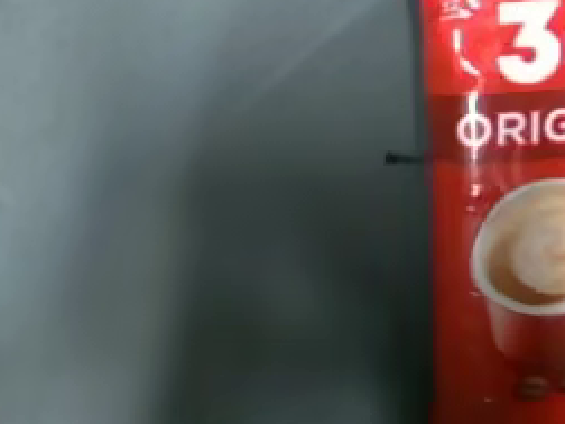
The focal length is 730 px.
Along the camera's viewing axis, point (207, 214) is ninety-three millimetres out.
Along the camera's viewing axis, point (77, 245) is ninety-two millimetres out.
Along the camera's viewing axis, point (202, 321) is ninety-six millimetres out.
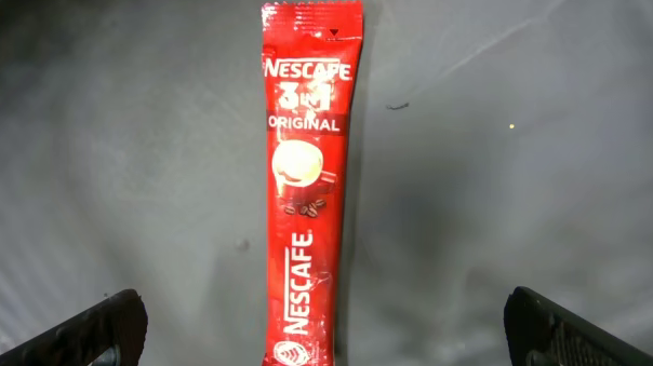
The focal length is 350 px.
Along the camera's viewing axis, point (380, 254) is one hundred thirty-eight millimetres out.
Along the camera's viewing axis, point (118, 166) is one hundred forty-three millimetres out.
Along the camera's viewing axis, point (529, 89) is one hundred fifteen millimetres out.
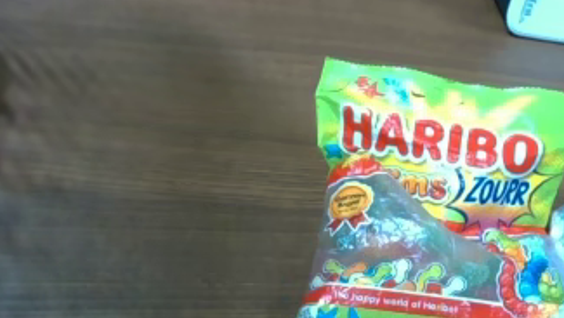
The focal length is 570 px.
Along the camera's viewing axis, point (221, 139) is three hundred thirty-four millimetres out.
Along the camera's viewing axis, point (516, 254) is two hundred fifty-one millimetres out.
Along the camera's viewing axis, point (379, 249) is two hundred forty-six millimetres out.
